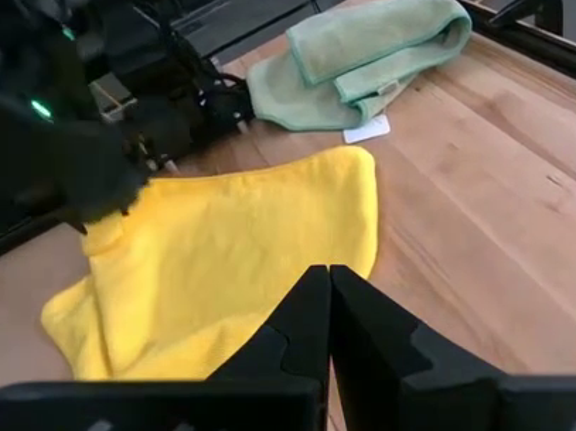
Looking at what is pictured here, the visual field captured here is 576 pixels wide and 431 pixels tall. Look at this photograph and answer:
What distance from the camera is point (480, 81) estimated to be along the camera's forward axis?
0.50m

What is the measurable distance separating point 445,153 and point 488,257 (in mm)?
130

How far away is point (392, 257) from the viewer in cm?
39.2

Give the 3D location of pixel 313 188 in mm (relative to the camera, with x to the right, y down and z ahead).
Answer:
(25, -27, 456)

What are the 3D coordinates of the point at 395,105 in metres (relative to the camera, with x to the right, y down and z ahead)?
(0.123, -0.126, 0.523)

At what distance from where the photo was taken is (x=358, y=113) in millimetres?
525

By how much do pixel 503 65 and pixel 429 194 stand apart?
200 millimetres

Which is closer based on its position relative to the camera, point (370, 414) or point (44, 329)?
point (370, 414)

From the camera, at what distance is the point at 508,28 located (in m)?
0.52

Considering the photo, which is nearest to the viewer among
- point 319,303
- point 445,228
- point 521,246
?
point 319,303

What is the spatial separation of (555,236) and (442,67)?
0.887ft

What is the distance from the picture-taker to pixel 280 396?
3.5 cm

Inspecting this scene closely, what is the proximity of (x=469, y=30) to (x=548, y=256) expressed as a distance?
0.29 metres

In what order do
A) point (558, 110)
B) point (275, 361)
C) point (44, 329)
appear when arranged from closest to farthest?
point (275, 361), point (558, 110), point (44, 329)

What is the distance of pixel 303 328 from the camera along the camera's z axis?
7.2cm

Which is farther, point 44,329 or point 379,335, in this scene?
point 44,329

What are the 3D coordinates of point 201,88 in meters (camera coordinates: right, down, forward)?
(-0.113, -0.166, 0.596)

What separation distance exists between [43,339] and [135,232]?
5.61 inches

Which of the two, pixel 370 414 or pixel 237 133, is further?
pixel 237 133

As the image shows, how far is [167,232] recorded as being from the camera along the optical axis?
489 mm

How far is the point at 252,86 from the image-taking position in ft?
1.90

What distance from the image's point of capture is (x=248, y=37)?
266.9cm

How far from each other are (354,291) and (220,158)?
1.651 feet
